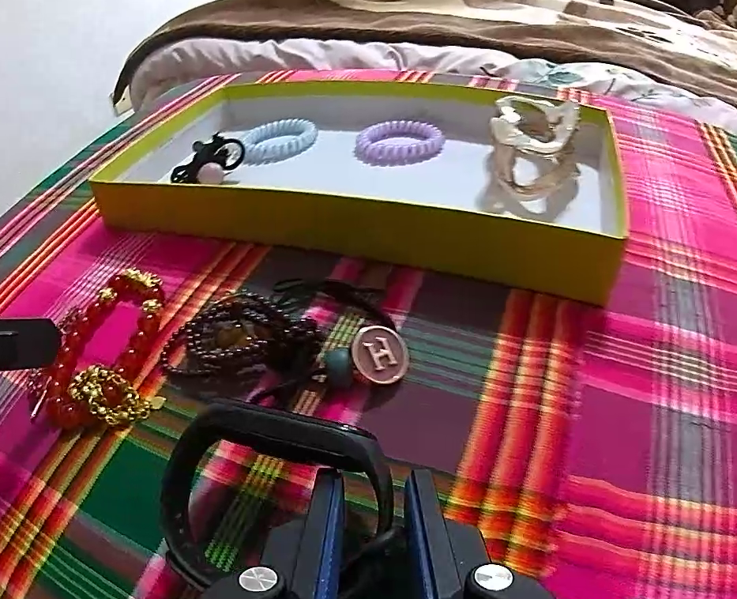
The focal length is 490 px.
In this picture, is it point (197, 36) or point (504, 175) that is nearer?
point (504, 175)

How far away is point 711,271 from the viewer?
0.197 m

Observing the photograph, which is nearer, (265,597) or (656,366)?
(265,597)

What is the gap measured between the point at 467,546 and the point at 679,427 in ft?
0.341

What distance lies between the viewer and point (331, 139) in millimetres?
309

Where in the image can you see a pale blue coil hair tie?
[277, 137]

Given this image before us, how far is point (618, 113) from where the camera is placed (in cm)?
34.3

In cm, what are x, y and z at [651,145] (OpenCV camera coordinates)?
(20.3, -11.9, 29.9)

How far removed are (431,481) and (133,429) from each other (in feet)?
0.368

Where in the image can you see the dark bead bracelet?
[237,338]

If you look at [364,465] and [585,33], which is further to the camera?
[585,33]

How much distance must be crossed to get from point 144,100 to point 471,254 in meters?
0.886

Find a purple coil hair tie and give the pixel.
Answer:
(400, 143)

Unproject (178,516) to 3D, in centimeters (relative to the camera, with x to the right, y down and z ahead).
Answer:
(-5.6, 6.2, 12.4)

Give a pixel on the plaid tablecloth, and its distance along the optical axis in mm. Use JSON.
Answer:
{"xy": [727, 448], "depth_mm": 129}

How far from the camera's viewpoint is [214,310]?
18.2 cm

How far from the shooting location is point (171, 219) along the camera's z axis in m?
0.239

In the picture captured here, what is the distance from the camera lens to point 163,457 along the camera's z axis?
0.148 meters

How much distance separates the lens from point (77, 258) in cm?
24.8

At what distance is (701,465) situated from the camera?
127 mm

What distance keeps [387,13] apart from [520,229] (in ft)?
2.918

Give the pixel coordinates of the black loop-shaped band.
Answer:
(245, 432)
